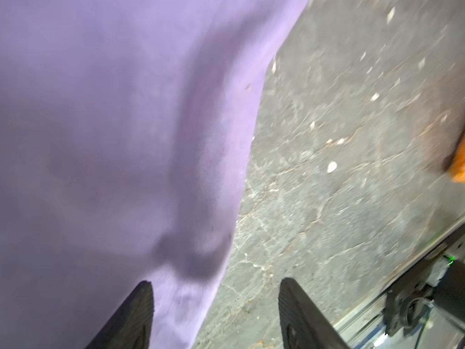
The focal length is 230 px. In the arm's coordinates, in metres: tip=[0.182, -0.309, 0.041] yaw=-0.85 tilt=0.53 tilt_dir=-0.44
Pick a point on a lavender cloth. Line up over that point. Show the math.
Lavender cloth: pixel (73, 84)
Going straight down, the gripper lands at: (186, 255)
Error right in the picture ≈ -0.040 m
Error up in the picture ≈ 0.078 m
Picture right, in the arm's axes = (cos(yaw), sin(yaw)) = (cos(-0.85), sin(-0.85)) = (0.660, -0.751)
Picture up, in the arm's axes = (-sin(yaw), cos(yaw)) = (0.751, 0.660)
Move = error right × picture right + error up × picture up = -0.040 × (0.660, -0.751) + 0.078 × (0.751, 0.660) = (0.032, 0.082) m
Target = tip + move = (0.182, -0.309) + (0.032, 0.082) = (0.214, -0.227) m
Length of the move = √(0.032² + 0.082²) = 0.088 m
Lined up to begin with (within 0.02 m)? 0.088 ≥ 0.02, so no
